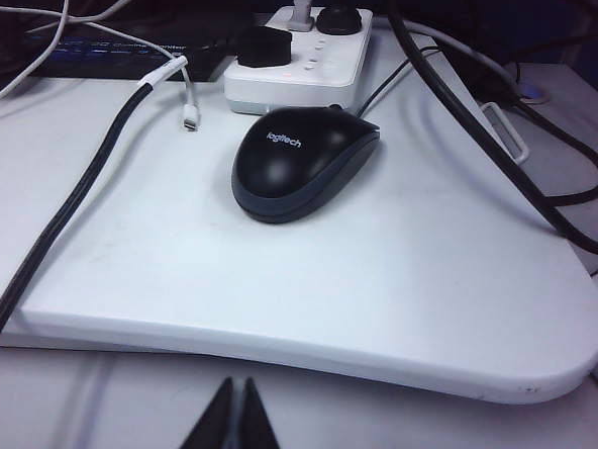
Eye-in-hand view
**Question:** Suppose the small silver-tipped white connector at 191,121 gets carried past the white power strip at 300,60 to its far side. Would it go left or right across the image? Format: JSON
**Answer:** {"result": "right"}

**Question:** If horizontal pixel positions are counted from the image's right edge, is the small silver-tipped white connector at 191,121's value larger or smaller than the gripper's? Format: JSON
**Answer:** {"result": "larger"}

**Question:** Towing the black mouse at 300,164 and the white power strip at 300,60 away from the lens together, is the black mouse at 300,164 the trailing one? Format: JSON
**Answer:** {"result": "yes"}

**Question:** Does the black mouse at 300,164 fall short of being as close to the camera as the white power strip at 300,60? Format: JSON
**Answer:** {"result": "no"}

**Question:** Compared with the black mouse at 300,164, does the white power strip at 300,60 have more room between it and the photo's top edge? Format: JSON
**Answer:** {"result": "no"}

